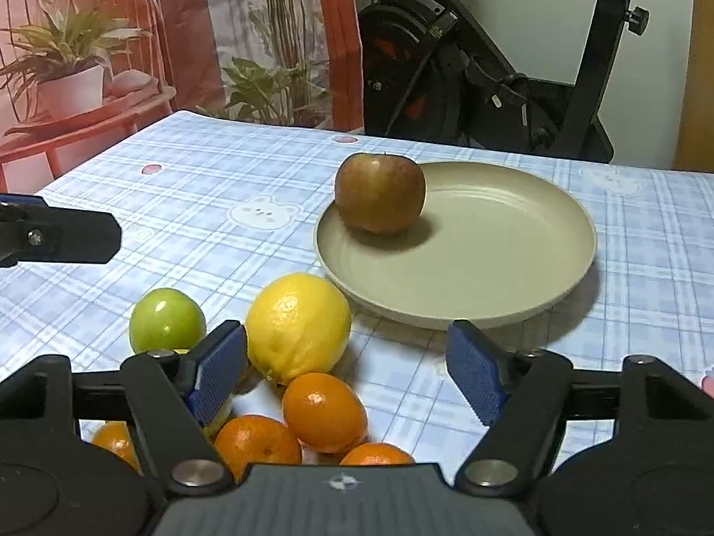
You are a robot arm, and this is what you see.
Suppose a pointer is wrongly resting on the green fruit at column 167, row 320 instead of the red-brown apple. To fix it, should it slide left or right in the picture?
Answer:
right
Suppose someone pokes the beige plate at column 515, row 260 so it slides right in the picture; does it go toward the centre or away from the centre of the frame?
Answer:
away from the centre
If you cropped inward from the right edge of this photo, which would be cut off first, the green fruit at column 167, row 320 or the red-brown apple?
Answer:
the red-brown apple
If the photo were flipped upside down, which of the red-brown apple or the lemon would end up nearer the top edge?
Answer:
the lemon
